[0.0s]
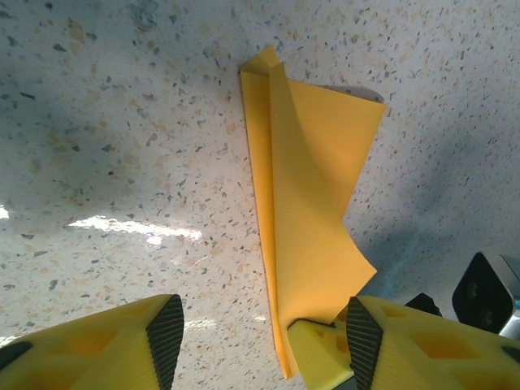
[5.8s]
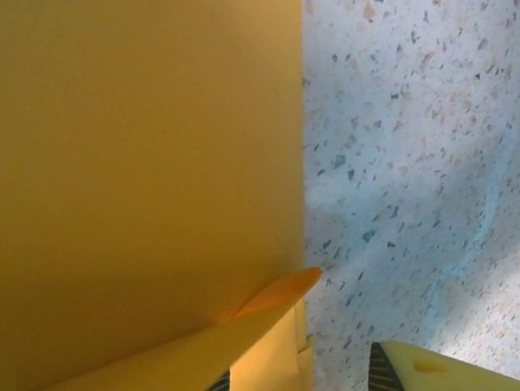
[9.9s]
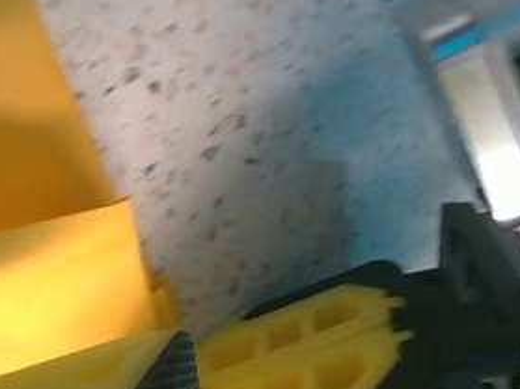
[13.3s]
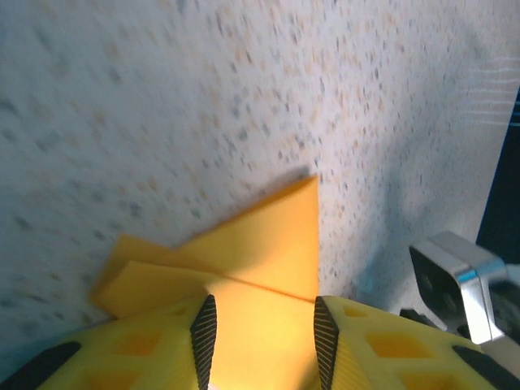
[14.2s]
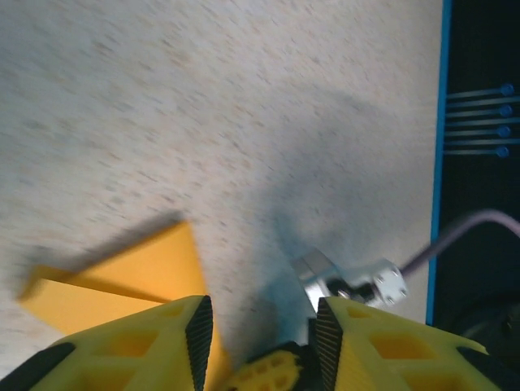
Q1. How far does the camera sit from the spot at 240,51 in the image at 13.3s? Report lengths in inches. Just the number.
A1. 3.3

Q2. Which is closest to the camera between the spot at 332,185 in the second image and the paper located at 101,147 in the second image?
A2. paper located at 101,147 in the second image

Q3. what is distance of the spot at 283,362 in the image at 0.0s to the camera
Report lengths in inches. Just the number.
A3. 8.4

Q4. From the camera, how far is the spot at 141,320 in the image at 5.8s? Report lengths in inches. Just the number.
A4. 3.0

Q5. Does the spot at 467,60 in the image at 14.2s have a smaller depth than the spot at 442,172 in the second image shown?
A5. No.

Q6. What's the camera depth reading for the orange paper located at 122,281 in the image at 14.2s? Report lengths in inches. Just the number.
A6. 6.2

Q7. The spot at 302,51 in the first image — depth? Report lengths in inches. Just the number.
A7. 4.7

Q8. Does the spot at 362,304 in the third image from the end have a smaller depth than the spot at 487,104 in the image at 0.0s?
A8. Yes.

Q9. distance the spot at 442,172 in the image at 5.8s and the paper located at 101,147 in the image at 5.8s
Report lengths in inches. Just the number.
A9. 3.6

